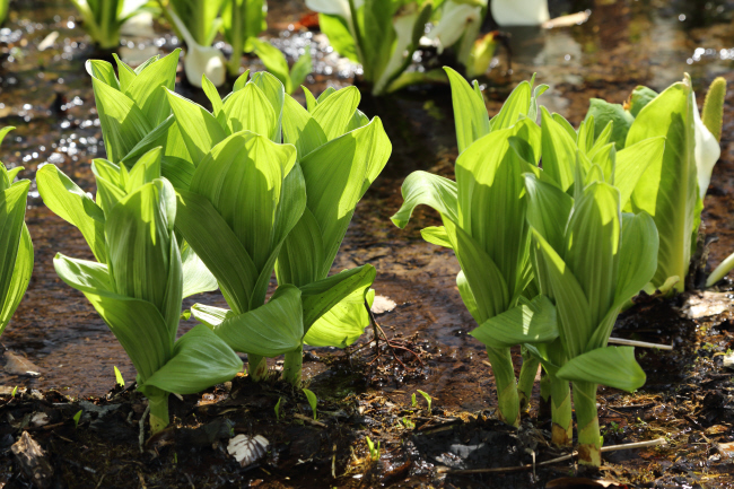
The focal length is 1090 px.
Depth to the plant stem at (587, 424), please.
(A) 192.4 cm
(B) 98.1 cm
B
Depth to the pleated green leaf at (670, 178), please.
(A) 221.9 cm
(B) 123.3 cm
B
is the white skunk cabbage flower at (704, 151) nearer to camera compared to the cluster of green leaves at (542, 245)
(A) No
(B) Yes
A
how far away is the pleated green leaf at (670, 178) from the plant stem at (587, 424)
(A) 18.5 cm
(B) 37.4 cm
B
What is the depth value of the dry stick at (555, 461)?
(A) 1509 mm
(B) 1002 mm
B
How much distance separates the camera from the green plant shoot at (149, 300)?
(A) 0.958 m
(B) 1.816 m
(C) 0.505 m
A
